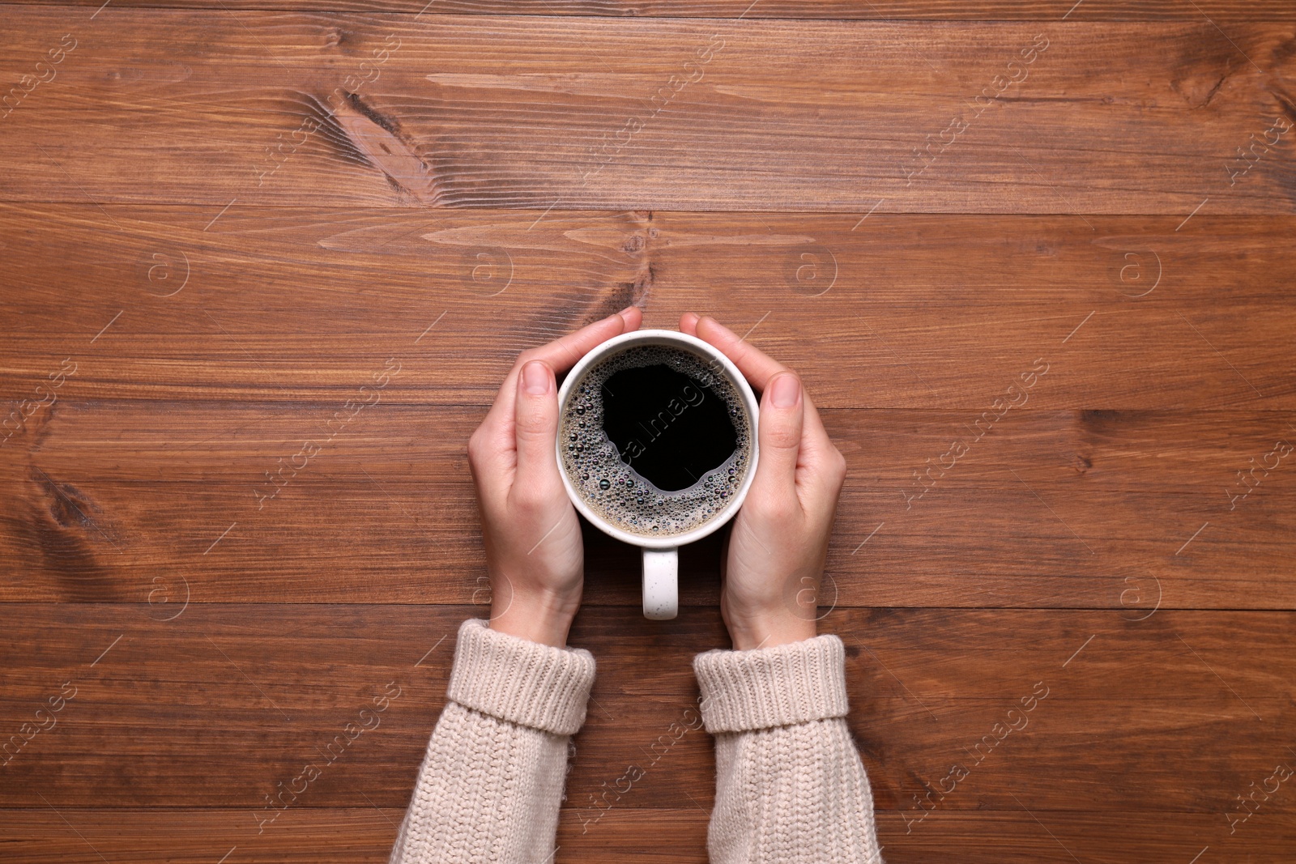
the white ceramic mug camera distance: 37.8 cm
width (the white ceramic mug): 7.9 cm
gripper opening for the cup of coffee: 8.7 cm
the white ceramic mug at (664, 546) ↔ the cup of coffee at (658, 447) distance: 5.0 cm
